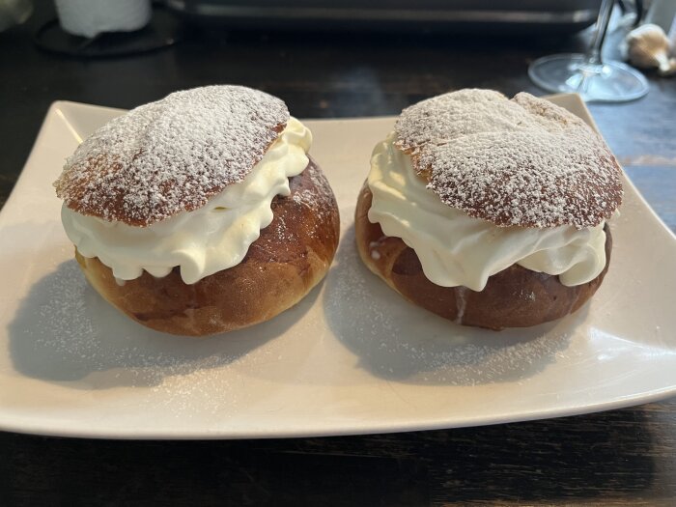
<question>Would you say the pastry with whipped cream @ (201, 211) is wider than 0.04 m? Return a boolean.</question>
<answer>True</answer>
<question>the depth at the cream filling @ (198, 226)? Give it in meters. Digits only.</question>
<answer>0.286</answer>
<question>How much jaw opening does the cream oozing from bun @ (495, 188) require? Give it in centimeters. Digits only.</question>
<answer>8.8</answer>
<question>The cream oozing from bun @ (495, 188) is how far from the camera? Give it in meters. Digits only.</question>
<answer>0.280</answer>
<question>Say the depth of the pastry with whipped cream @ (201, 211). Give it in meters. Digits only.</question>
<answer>0.286</answer>
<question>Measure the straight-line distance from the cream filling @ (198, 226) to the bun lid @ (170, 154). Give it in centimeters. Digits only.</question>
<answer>2.6</answer>
